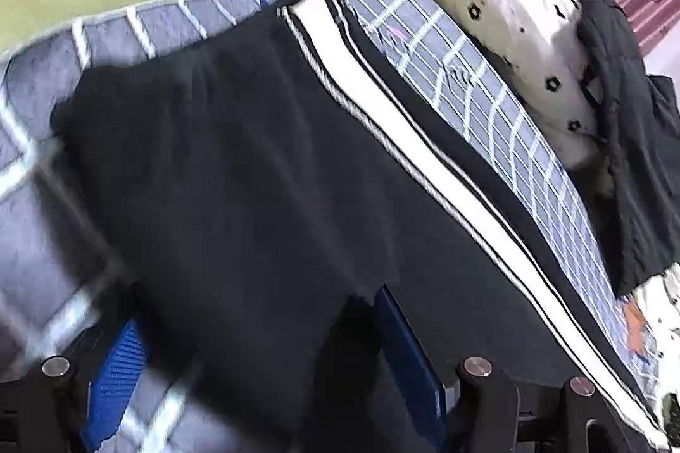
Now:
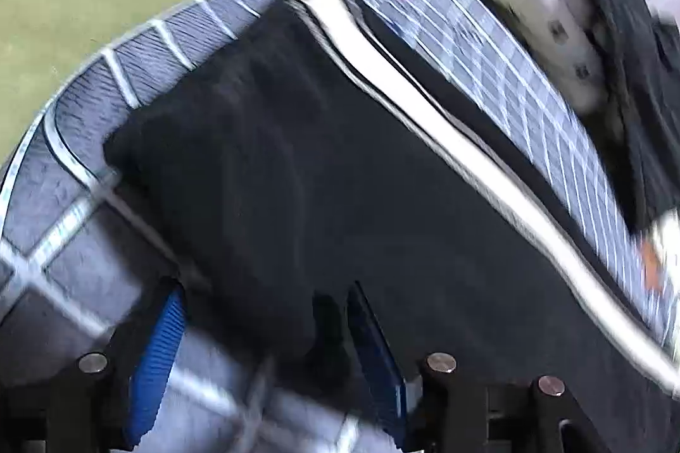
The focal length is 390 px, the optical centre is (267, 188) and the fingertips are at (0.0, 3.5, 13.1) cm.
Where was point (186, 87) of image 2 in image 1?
[149, 70]
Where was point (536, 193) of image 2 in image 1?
[521, 237]
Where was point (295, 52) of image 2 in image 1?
[271, 53]
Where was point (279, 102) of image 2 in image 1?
[250, 103]
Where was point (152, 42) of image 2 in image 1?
[121, 27]
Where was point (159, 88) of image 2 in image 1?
[120, 68]
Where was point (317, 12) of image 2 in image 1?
[303, 21]
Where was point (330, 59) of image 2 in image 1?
[311, 70]
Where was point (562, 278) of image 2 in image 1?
[546, 323]
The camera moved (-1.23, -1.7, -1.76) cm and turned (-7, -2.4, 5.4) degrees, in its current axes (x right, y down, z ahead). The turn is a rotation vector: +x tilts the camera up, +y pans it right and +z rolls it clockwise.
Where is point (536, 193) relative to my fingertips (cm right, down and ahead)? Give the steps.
In image 1: (521, 237)
Lens distortion: too large to triangulate
Estimated depth ≈ 25.5 cm
Right of the camera ≈ 21.3 cm
Down from the camera ≈ 0.4 cm
Offset = (right, down, depth) − fingertips = (21.3, 0.4, 25.5) − (0.0, 3.5, 13.1) = (21.3, -3.1, 12.4) cm
If I closed now, would that point be between the fingertips? no
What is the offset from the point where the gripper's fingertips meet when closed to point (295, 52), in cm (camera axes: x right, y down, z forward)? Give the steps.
In image 1: (271, 53)
Lens distortion: small
Without the rotation = (271, 53) rotated by (7, 2.4, -5.4) degrees = (272, -4)
Shift in y = -4 − 52 = -56 px
Pixels from centre = -4 − 188 = -192 px
Depth = (focal length × move down − pixels from centre × move ahead) / shift = (390 × (-1.7) − (-192) × (-1.76)) / (-56) = (-663 − 337.92) / (-56) = -1000.92 / (-56) = 17.9 cm
Right of the camera ≈ 1.4 cm
Down from the camera ≈ -6.5 cm
Offset = (right, down, depth) − fingertips = (1.4, -6.5, 17.9) − (0.0, 3.5, 13.1) = (1.4, -10.0, 4.8) cm
If I closed now, would that point be between the fingertips? no
